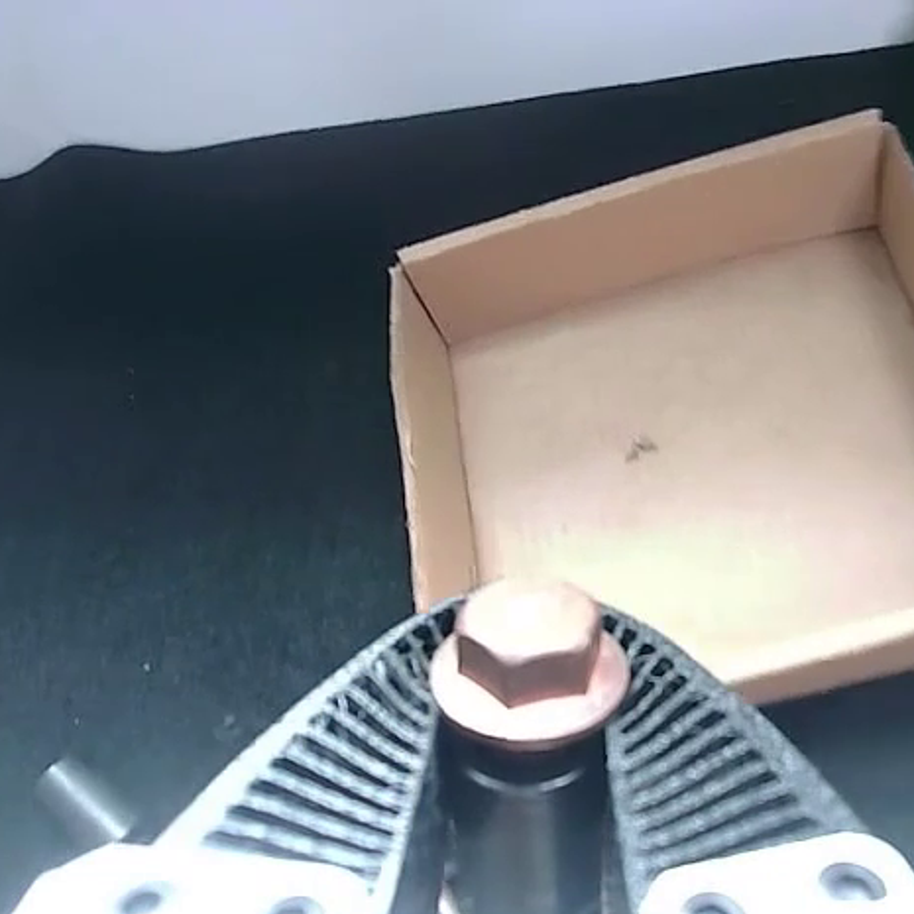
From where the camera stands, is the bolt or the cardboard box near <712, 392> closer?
the bolt
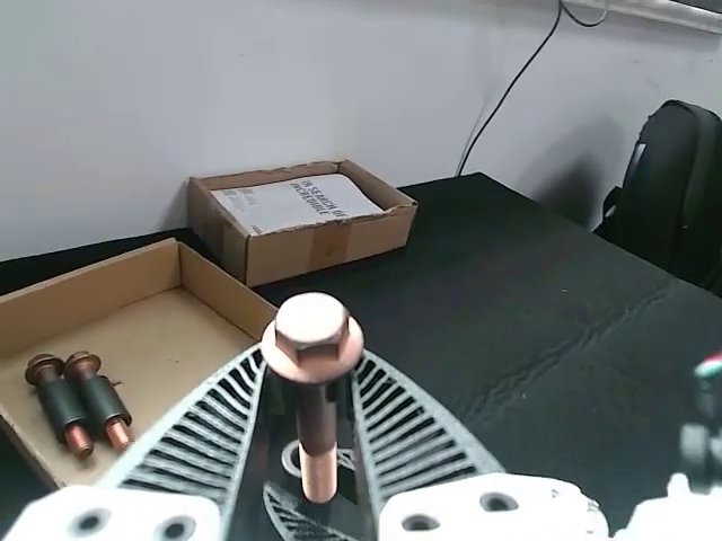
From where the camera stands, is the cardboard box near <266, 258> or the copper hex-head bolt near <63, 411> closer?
the copper hex-head bolt
